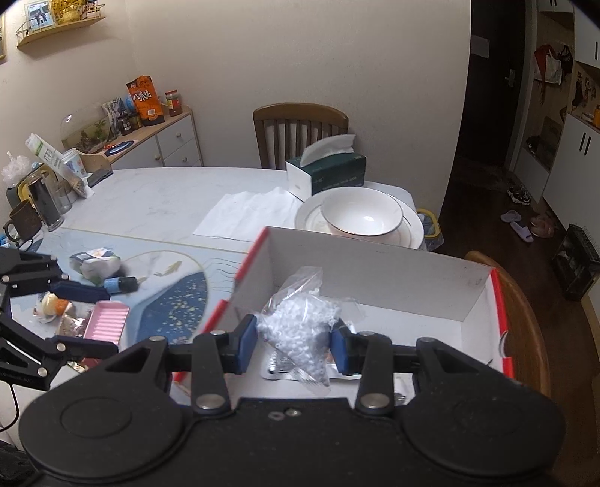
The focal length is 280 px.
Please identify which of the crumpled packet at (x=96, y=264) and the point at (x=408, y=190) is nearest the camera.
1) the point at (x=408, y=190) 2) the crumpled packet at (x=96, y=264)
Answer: 2)
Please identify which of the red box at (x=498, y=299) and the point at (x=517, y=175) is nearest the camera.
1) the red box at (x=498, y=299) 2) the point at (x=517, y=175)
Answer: 1)
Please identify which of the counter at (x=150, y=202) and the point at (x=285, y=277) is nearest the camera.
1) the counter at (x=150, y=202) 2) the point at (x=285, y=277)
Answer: 2)
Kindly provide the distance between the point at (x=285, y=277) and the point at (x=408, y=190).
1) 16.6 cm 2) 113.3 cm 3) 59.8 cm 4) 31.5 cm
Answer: 2)
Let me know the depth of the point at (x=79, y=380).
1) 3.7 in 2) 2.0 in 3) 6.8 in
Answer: 2)
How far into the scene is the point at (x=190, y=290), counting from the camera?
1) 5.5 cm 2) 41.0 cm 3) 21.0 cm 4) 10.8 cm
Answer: 2)
